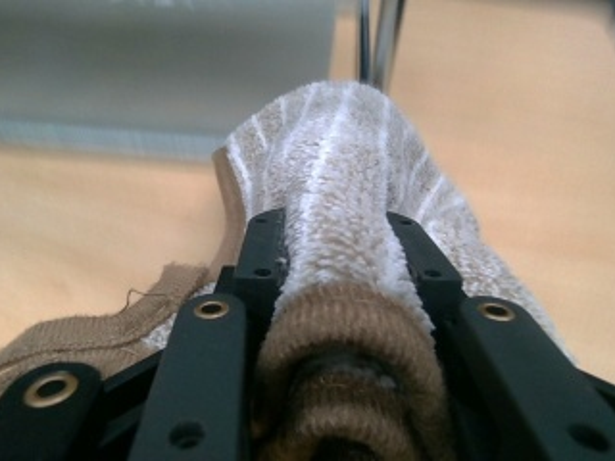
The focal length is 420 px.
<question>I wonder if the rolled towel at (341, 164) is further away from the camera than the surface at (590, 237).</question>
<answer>no</answer>
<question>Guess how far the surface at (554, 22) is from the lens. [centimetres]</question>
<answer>Roughly 40.7 centimetres from the viewpoint.</answer>
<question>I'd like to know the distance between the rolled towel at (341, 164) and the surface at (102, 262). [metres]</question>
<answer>They're about 0.121 metres apart.</answer>
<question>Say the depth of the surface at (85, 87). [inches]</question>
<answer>Estimated at 11.0 inches.</answer>
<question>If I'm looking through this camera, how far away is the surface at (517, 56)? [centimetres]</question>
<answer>I'd estimate 34.8 centimetres.</answer>
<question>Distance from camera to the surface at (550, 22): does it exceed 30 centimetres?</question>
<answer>yes</answer>
